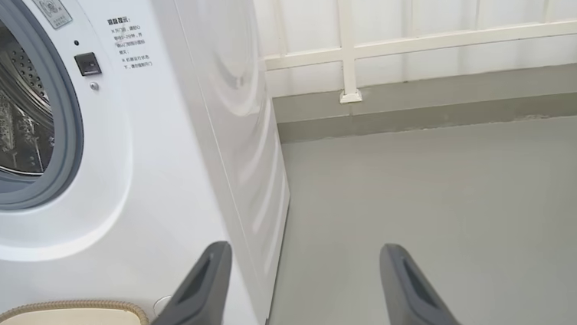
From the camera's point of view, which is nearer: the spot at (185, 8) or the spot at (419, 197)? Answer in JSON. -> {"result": "spot at (185, 8)"}
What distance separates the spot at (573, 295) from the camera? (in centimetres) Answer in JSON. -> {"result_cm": 56.3}
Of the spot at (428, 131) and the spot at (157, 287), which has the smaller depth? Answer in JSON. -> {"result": "spot at (157, 287)"}
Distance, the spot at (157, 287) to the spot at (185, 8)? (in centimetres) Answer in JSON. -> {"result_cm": 36.8}
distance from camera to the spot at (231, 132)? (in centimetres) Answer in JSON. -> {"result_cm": 51.9}
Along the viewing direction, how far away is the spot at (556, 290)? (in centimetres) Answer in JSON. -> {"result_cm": 57.6}
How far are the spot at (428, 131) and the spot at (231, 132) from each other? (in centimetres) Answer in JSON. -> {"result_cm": 78.8}
